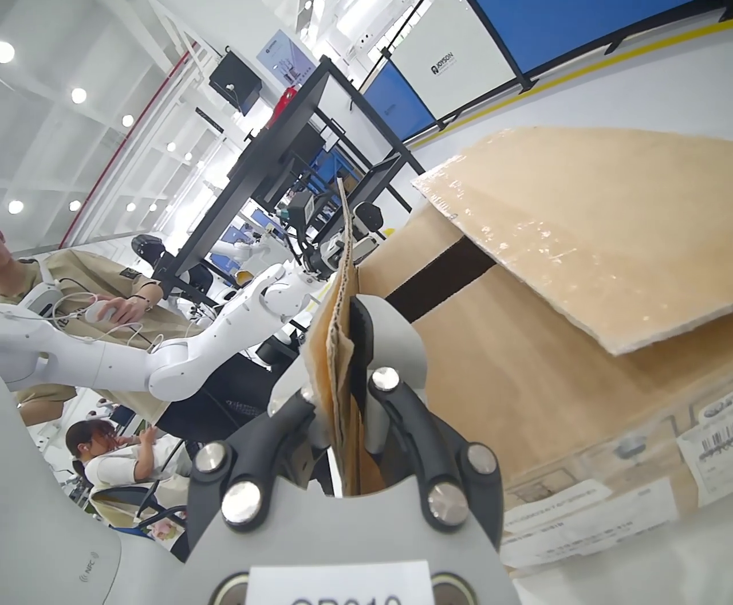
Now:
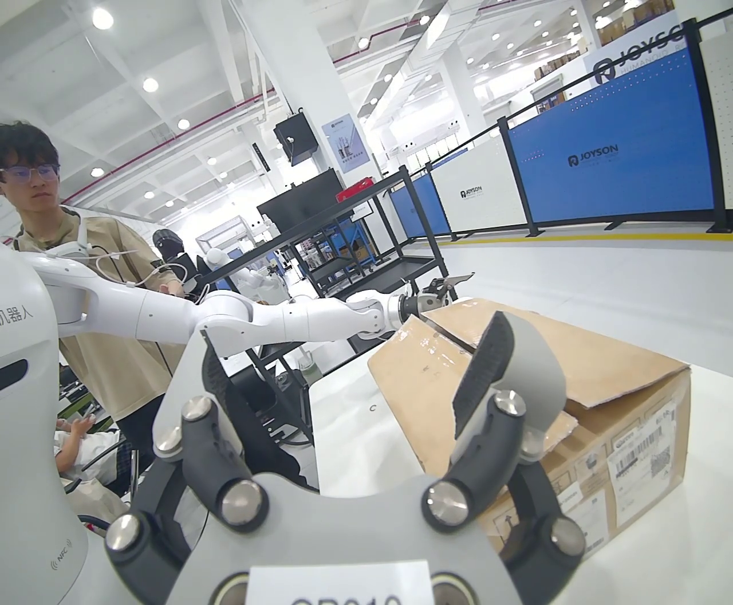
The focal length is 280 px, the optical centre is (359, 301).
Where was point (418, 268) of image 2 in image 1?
[386, 173]
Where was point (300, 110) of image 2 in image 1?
[227, 49]
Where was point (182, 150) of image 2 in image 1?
[139, 147]
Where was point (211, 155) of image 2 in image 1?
[168, 140]
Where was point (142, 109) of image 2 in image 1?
[84, 123]
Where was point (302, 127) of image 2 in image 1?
[236, 67]
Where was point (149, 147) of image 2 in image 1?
[108, 158]
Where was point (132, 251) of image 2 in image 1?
[98, 269]
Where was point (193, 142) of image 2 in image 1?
[146, 135]
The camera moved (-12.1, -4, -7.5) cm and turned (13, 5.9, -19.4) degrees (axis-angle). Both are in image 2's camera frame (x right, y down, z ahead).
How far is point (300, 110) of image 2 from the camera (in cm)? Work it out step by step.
In image 1: (227, 49)
Lens distortion: too large to triangulate
Depth by eye: about 332.5 cm
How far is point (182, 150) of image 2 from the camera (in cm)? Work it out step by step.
In image 1: (139, 147)
Lens distortion: too large to triangulate
Depth by eye: about 468.2 cm
